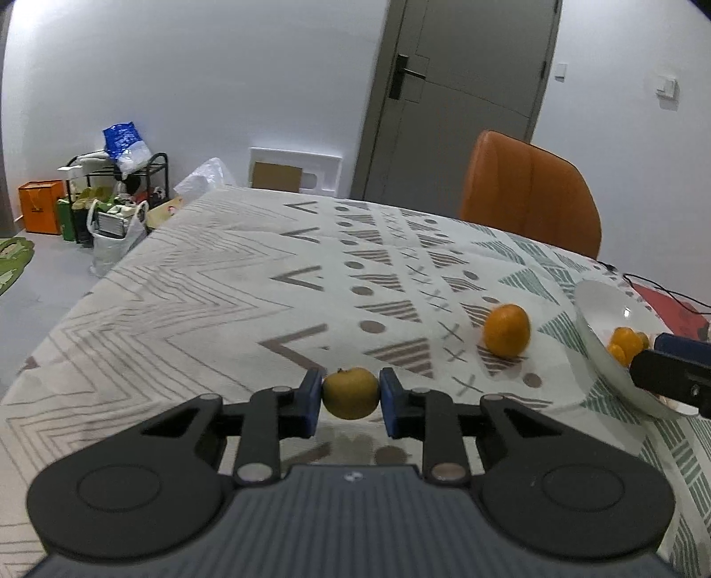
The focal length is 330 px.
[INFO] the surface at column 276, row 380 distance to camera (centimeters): 18.0
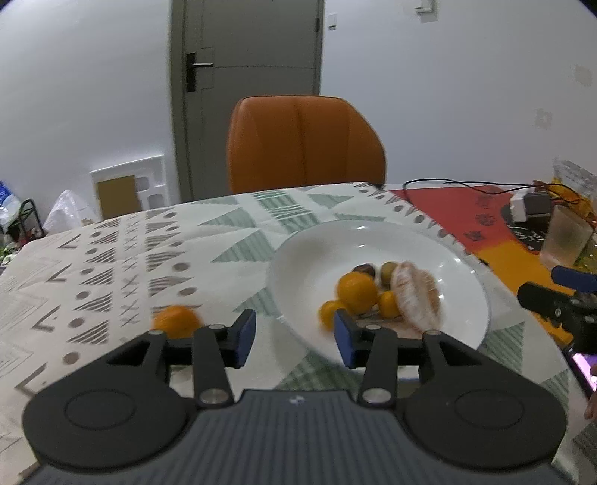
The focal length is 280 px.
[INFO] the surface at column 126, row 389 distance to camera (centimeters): 5.4
